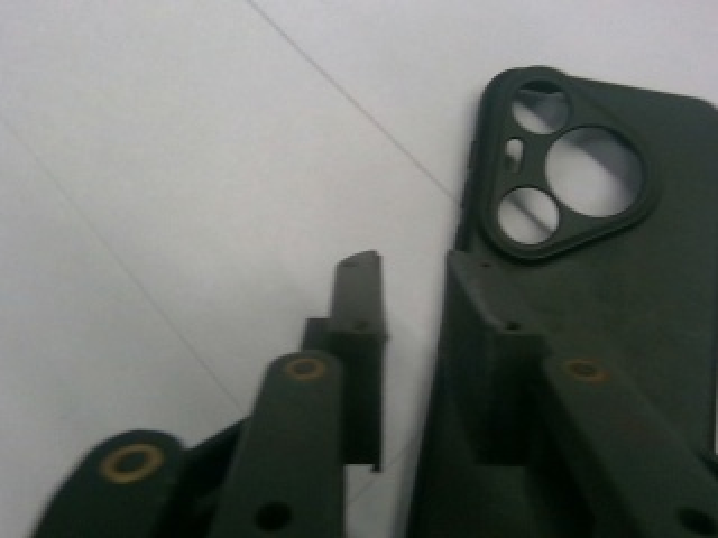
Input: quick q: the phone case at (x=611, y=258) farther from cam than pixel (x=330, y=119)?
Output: no
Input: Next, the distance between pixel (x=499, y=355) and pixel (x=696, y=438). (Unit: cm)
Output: 9.4 cm
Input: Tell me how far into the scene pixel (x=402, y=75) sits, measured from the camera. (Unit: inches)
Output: 6.6 in
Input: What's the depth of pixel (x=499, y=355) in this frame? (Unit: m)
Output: 0.074 m
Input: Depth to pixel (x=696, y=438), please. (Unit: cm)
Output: 12.9 cm
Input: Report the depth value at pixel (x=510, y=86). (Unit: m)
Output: 0.156 m
